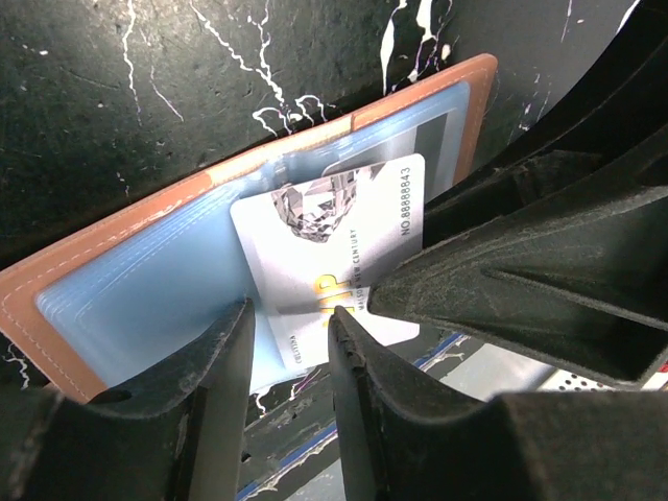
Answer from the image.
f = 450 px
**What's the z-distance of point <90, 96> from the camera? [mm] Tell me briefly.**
Point <90, 96> sits 85 mm from the camera.

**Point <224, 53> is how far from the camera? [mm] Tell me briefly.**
Along the camera's viewing axis, point <224, 53> is 98 mm out.

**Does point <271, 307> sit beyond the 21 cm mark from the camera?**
No.

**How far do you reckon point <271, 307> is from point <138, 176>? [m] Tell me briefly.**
Point <271, 307> and point <138, 176> are 0.065 m apart.

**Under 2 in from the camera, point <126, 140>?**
No.

